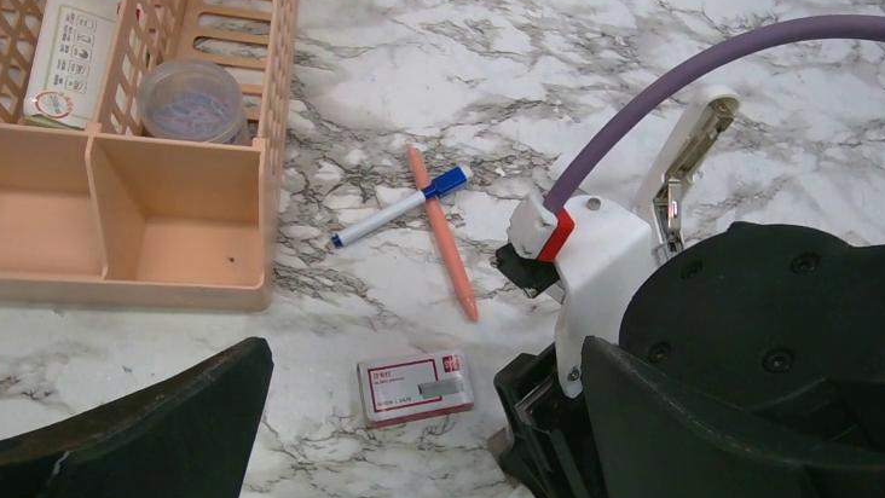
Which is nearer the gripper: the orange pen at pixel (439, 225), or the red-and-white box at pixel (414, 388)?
the red-and-white box

